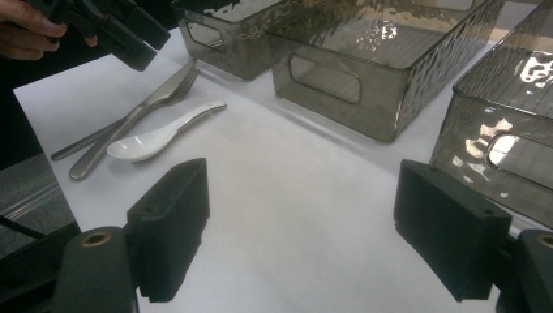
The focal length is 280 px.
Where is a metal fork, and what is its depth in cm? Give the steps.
Position in the image: (181, 81)
Opposite edges: (70, 176), (196, 69)
Apparent size = sqrt((196 - 70)^2 + (176 - 69)^2) = 165 px
Real size: about 20.4 cm
Depth = focal length * real size / apparent size = 280 * 20.4 / 165 = 34.6 cm
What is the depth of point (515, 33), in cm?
24.1
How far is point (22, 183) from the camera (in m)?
1.219
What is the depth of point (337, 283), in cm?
18.0
